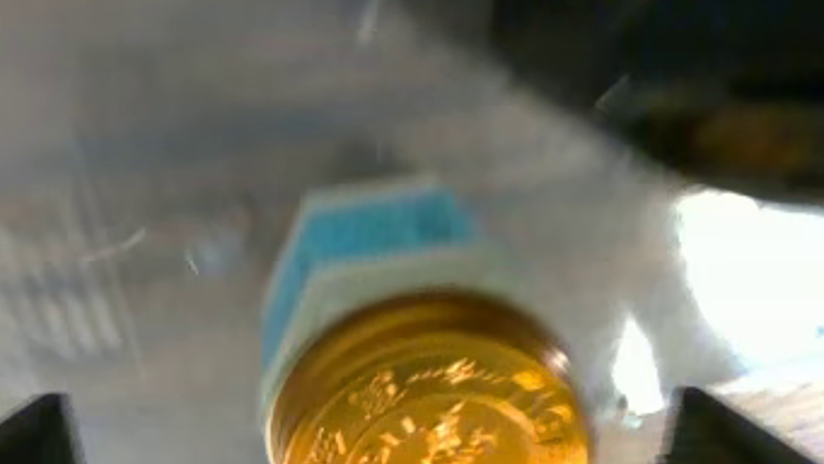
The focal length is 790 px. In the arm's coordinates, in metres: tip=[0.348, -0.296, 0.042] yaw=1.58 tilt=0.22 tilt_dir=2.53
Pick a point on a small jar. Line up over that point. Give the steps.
Small jar: pixel (421, 421)
Spot straight below the gripper: (370, 434)
Offset right in the image ≈ 0.005 m
Offset up in the image ≈ 0.004 m
Image right, in the arm's axes = (cos(yaw), sin(yaw)) = (cos(1.58), sin(1.58)) = (-0.009, 1.000)
Image up, in the arm's axes = (-sin(yaw), cos(yaw)) = (-1.000, -0.009)
Move = offset right × image right + offset up × image up = 0.005 × (-0.009, 1.000) + 0.004 × (-1.000, -0.009) = (-0.004, 0.005) m
New position = tip + move = (0.348, -0.296) + (-0.004, 0.005) = (0.344, -0.291) m
Distance to move = √((-0.004)² + 0.005²) = 0.006 m
Lined up to begin with (within 0.02 m)? 0.006 < 0.02, so yes
